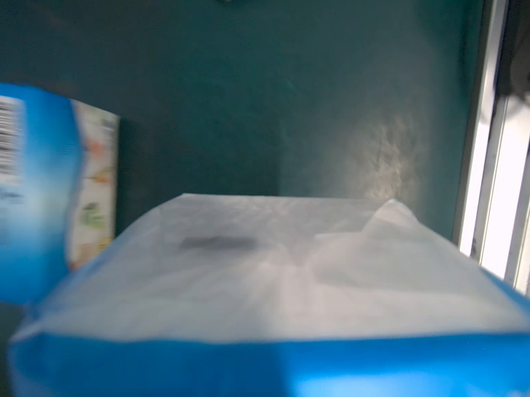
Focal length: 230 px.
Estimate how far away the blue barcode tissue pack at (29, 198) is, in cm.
14.0
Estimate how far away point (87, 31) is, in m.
0.188
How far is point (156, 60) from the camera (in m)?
0.187
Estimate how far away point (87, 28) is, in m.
0.187
